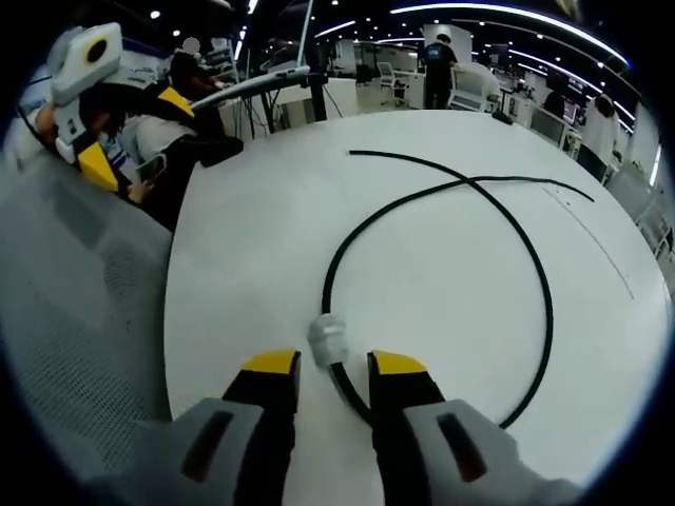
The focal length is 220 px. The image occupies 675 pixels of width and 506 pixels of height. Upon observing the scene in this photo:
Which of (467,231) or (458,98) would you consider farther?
(458,98)

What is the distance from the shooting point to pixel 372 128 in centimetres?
42.1

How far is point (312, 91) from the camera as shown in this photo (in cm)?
49.5

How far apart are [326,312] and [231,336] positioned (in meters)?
0.075

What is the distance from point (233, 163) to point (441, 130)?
17.88 inches

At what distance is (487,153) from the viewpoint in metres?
0.335

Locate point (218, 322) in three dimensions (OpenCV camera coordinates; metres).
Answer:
(-0.095, 0.054, 0.154)

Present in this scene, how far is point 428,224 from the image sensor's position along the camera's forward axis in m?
0.210

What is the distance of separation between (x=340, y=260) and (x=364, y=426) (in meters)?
0.126

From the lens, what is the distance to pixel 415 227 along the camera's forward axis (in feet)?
0.682

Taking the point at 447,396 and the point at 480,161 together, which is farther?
the point at 480,161

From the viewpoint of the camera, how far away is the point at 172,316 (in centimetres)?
15.7

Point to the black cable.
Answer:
(334, 264)

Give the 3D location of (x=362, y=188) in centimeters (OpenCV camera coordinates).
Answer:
(3.0, -8.0, 25.9)

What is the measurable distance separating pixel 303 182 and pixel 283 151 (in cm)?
14.0

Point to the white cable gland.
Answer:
(328,337)

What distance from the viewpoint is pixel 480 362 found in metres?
0.117

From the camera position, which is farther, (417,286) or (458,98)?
(458,98)

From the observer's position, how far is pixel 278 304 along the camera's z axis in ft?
0.536
